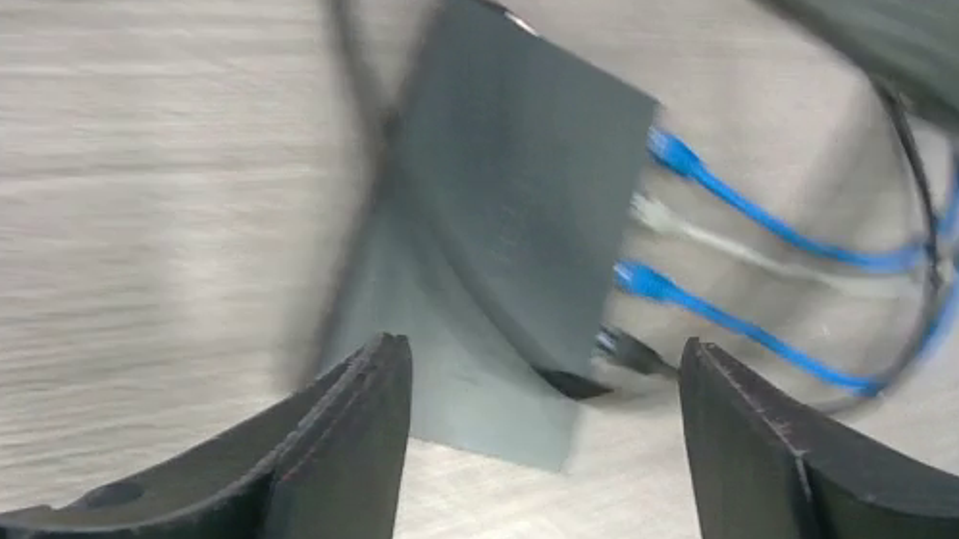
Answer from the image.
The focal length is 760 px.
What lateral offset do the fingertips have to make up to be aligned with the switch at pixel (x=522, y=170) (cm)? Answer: Around 1 cm to the left.
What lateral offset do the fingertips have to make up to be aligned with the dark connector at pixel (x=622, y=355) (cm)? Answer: Around 3 cm to the right.
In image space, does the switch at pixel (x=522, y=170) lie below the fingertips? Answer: No.
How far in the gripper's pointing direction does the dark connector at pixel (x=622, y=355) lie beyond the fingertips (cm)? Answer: It's 10 cm.
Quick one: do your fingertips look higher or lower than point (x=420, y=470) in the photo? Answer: The fingertips are higher in the photo.
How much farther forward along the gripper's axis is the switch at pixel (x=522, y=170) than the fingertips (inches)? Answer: 5 in.
